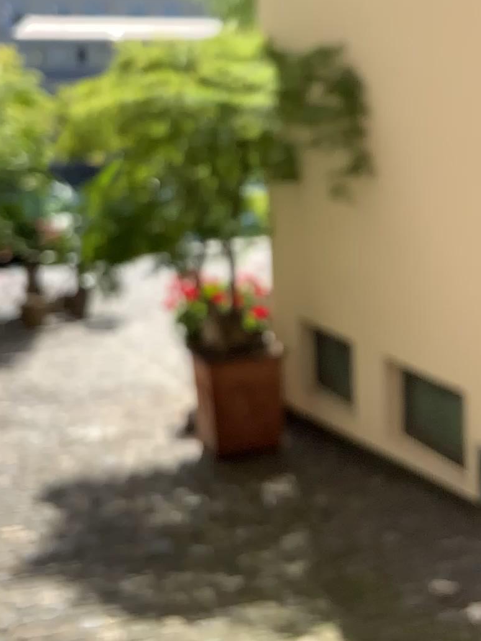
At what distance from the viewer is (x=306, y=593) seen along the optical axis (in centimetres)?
369

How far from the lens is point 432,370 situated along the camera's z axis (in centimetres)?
454

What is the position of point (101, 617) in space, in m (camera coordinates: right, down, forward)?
(-0.47, 1.00, 3.58)

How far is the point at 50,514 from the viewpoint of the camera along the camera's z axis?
4804 millimetres

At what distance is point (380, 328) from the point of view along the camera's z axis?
4994 mm

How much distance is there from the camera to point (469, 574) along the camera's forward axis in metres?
3.74

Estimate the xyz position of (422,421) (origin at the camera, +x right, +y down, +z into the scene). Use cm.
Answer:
(83, 46, 467)

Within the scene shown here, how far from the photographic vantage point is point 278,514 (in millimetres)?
4588

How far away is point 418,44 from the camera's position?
4.29m

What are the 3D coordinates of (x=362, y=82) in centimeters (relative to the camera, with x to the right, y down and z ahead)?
(59, -115, 479)

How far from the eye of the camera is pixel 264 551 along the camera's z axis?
4.13 metres

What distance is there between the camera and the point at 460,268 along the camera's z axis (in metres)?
4.20
